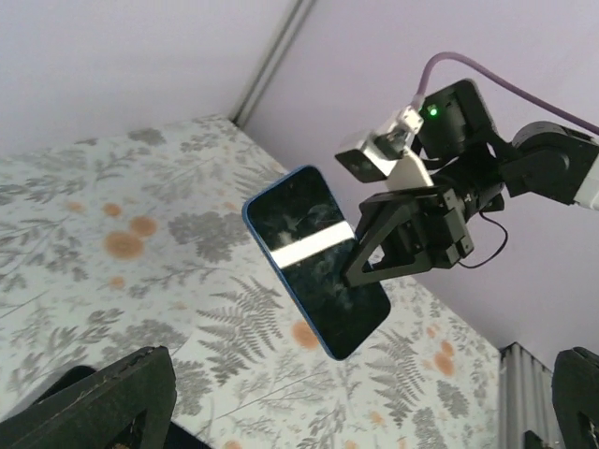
What's the end-to-end length of the phone @ [300, 229] in mm? Answer: 144
Find the distance between the phone @ [300, 229] and the camera. Give it in mm. Answer: 300
